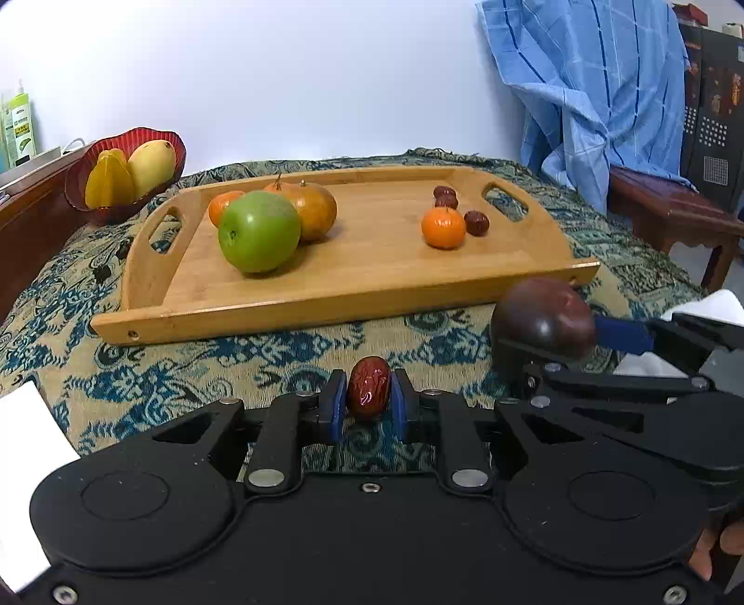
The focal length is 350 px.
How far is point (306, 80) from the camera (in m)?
0.607
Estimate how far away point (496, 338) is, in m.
0.182
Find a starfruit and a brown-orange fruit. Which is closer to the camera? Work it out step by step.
Starfruit: at (107, 179), depth ≈ 34.9 cm
Brown-orange fruit: at (314, 209), depth ≈ 26.6 cm
Depths: 26.6 < 34.9
Closer to the camera: brown-orange fruit
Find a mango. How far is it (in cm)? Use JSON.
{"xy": [151, 165], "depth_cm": 39.9}
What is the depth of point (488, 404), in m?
0.177
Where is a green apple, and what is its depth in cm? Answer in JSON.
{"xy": [258, 231], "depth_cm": 21.9}
